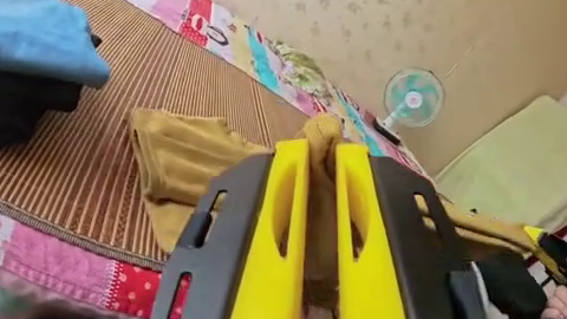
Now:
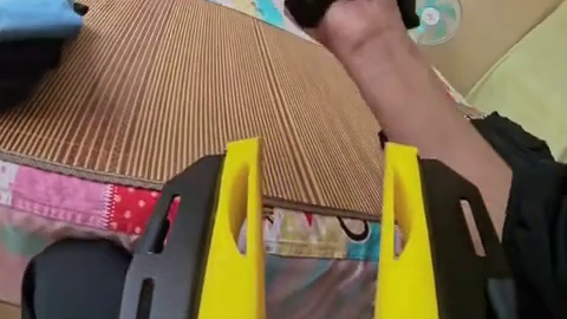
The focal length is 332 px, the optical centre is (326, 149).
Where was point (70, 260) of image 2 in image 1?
out of view
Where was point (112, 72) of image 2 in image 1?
[118, 123]
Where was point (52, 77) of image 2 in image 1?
[56, 118]
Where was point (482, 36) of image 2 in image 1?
[457, 122]
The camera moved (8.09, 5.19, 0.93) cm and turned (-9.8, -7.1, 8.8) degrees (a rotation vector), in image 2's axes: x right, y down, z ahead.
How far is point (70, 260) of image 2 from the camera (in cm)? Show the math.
Same point in image 1: out of view, so can't triangulate
Depth: about 28.9 cm
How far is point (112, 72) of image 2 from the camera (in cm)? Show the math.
Same point in image 1: (118, 123)
Lens distortion: too large to triangulate
Depth: about 48.7 cm
